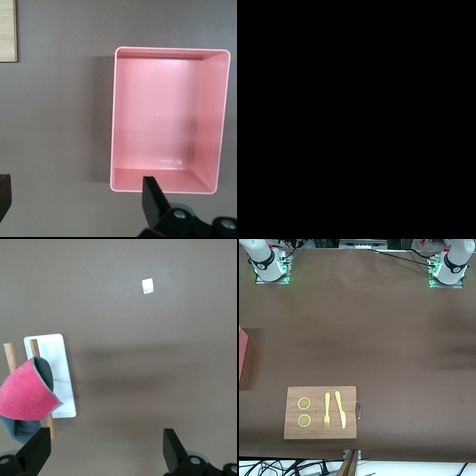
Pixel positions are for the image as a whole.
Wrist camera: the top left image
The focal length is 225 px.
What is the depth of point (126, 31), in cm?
55.8
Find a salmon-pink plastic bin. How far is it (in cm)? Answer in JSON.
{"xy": [168, 118], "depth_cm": 58.3}
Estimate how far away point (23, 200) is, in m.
0.62
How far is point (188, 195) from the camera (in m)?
0.61
